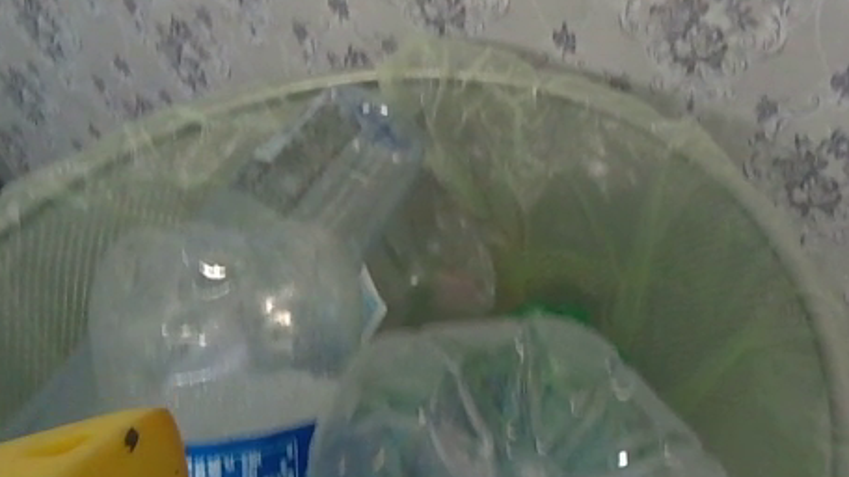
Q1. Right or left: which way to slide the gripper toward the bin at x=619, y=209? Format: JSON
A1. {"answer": "right"}

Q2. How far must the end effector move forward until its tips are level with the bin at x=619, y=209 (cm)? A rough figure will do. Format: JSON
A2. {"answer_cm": 16}

